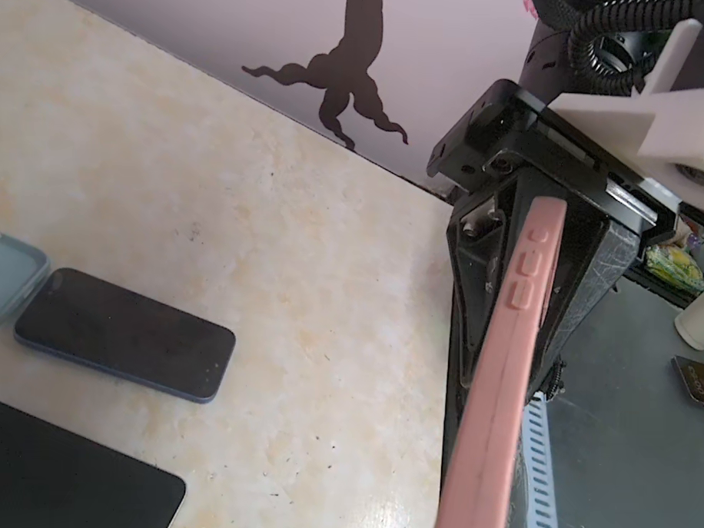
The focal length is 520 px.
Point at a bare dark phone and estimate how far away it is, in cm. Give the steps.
Pixel: (92, 323)
Endpoints: (110, 373), (140, 294)
Size in pixels = sqrt((140 - 110)**2 + (373 - 294)**2) = 85 px
True size ~ 6.8 cm
Depth = focal length * true size / size in pixels = 520 * 6.8 / 85 = 41.6 cm
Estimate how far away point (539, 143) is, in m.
0.202
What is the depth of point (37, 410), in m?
0.357
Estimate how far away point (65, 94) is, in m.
0.539
